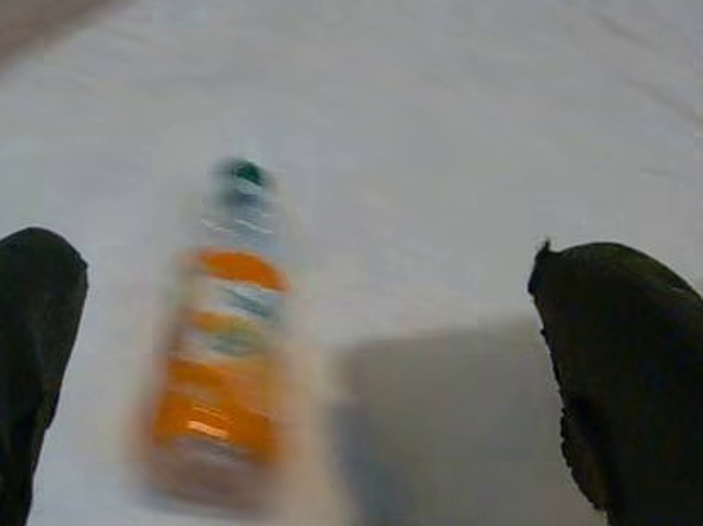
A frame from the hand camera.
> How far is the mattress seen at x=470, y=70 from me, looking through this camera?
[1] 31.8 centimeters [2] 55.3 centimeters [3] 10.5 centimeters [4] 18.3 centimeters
[2]
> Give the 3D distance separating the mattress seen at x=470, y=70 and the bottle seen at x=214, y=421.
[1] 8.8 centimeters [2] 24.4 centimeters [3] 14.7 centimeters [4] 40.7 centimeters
[4]
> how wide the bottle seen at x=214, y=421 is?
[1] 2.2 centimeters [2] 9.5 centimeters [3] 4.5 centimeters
[3]
